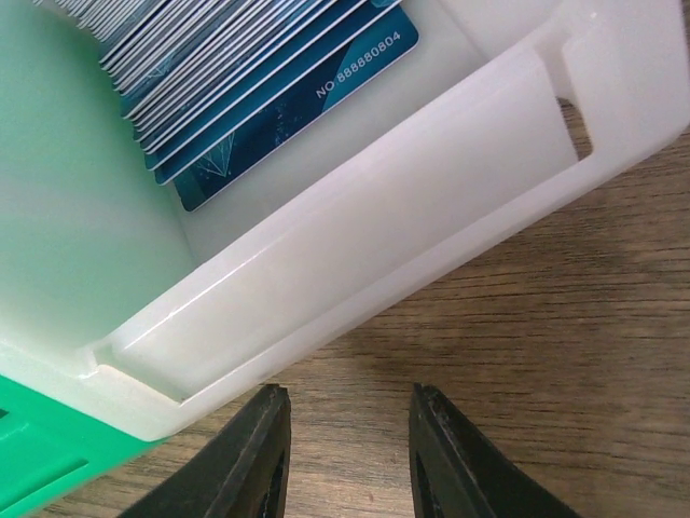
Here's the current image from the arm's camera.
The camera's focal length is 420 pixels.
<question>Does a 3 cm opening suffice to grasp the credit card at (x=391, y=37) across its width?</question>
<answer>yes</answer>
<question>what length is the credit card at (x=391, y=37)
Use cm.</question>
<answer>Approximately 8.0 cm.</answer>
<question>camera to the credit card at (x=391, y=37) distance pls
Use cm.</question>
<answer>I'd say 10.6 cm.</answer>
